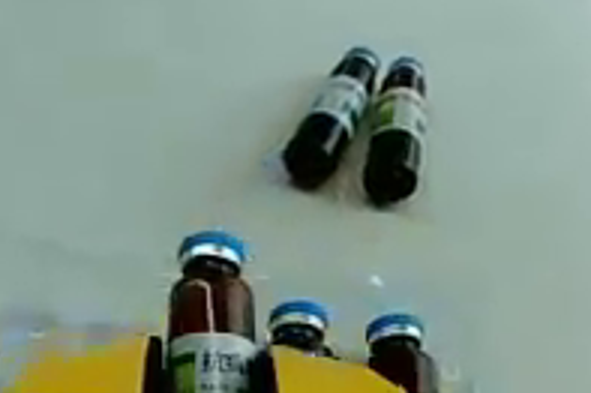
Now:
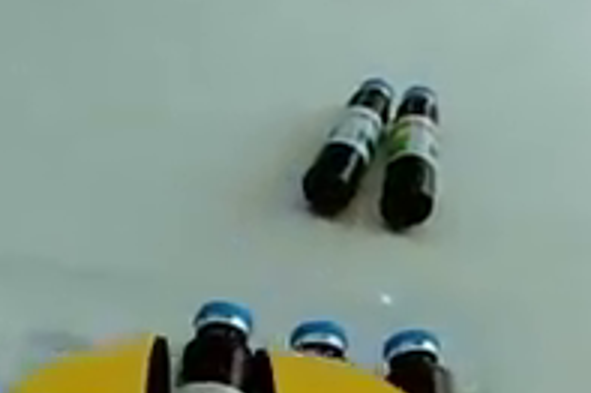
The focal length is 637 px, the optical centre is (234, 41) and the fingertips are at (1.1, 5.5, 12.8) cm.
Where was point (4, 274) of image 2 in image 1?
out of view
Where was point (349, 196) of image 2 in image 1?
[331, 169]
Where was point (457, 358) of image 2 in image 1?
[441, 344]
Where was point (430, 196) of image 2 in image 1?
[414, 171]
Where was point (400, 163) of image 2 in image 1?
[385, 137]
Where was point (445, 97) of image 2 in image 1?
[431, 70]
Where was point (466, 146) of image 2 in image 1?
[450, 121]
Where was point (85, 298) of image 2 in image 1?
[59, 273]
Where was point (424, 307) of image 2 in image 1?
[409, 290]
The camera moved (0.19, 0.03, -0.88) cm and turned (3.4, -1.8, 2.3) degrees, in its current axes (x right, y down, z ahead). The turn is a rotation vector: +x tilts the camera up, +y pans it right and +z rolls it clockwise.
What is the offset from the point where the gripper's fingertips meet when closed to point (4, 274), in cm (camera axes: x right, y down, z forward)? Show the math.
Same point in image 1: out of view, so can't triangulate
Depth by eye ≈ 18.7 cm
Right of the camera ≈ -7.5 cm
Down from the camera ≈ 7.6 cm
From the fingertips = (right, down, depth) - fingertips = (-7.5, 7.6, 18.7) - (1.1, 5.5, 12.8) = (-8.6, 2.1, 5.9) cm
Between the fingers? no
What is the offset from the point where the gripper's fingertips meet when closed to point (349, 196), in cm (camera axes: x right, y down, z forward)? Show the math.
Same point in image 1: (331, 169)
Lens distortion: too large to triangulate
Depth by eye ≈ 21.2 cm
Right of the camera ≈ 4.0 cm
Down from the camera ≈ 5.3 cm
From the fingertips = (right, down, depth) - fingertips = (4.0, 5.3, 21.2) - (1.1, 5.5, 12.8) = (2.9, -0.2, 8.4) cm
Between the fingers? no
